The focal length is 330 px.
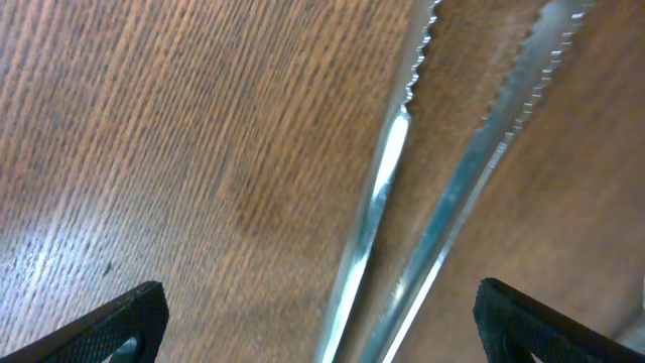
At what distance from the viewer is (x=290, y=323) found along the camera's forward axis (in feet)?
0.448

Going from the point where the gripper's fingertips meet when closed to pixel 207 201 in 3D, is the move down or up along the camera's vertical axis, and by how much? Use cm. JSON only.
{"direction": "up", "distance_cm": 2.7}

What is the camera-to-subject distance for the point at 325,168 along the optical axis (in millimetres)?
114

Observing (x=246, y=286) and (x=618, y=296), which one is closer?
(x=246, y=286)

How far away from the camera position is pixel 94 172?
107 mm

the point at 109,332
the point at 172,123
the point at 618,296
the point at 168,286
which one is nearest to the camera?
the point at 109,332

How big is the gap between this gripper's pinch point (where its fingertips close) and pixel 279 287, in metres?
0.039

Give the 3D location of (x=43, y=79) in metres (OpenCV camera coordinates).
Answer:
(-0.083, -0.031, 0.096)

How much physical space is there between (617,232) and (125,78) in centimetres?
19.3

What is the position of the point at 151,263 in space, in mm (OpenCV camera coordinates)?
(-64, 30, 121)

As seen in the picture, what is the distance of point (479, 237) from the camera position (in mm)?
129

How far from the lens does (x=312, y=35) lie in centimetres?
9.8

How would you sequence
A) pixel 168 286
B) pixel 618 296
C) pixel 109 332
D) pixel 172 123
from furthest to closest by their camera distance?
pixel 618 296
pixel 168 286
pixel 172 123
pixel 109 332

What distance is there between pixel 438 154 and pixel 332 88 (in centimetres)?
4.4

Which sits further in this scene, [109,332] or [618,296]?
[618,296]

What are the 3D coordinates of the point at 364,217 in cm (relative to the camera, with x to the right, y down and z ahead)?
(1.5, 1.3, 12.2)

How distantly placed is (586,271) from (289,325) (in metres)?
0.130

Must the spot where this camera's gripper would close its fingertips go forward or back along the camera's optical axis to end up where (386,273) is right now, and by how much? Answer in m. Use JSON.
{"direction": "forward", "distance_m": 0.037}

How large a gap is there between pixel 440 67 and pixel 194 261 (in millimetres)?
110

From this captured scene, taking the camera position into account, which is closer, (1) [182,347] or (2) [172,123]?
(2) [172,123]

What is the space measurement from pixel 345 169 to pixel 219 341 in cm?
9.0

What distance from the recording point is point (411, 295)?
0.449 feet

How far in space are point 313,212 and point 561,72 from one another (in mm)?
97

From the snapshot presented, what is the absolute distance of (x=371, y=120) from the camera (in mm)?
109

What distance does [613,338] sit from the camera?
0.517 ft

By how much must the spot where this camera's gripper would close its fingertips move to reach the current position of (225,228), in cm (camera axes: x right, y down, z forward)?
(-3.5, -1.7, 2.3)

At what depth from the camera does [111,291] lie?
0.406ft
